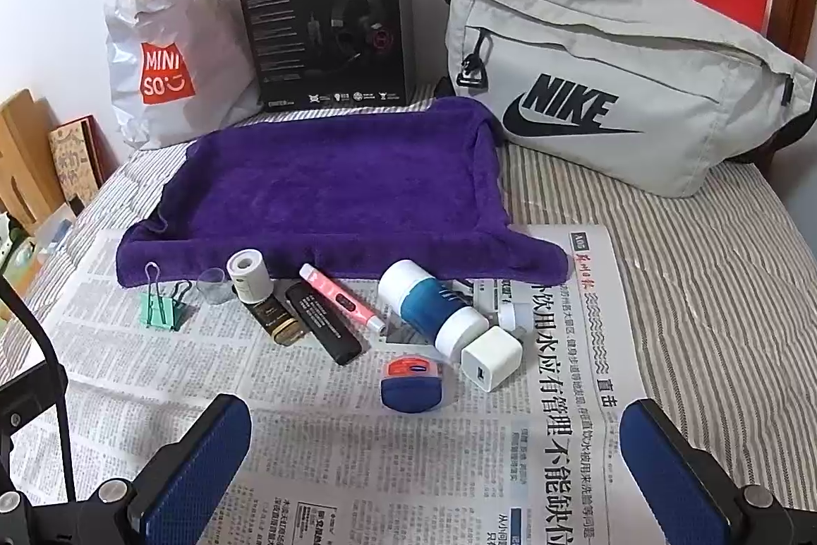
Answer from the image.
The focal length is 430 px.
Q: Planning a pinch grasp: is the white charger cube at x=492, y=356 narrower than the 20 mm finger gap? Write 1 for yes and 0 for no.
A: 0
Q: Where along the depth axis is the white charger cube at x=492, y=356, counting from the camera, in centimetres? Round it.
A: 26 cm
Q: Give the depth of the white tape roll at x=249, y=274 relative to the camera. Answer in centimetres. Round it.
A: 29 cm
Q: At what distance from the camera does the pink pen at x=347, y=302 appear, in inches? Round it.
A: 12 in
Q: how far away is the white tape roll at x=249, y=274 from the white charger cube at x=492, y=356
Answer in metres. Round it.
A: 0.18 m
